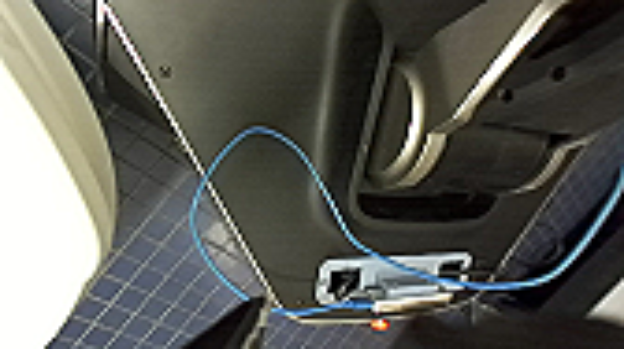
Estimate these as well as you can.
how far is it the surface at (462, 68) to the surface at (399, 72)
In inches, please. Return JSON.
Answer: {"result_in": 2.3}
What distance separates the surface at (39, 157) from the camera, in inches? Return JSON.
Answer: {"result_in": 6.0}
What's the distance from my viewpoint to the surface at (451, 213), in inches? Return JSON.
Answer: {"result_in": 16.1}
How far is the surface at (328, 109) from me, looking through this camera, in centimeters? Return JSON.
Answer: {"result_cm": 32.4}
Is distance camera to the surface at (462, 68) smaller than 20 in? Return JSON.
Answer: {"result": true}
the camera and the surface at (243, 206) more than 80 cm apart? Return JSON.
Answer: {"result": false}
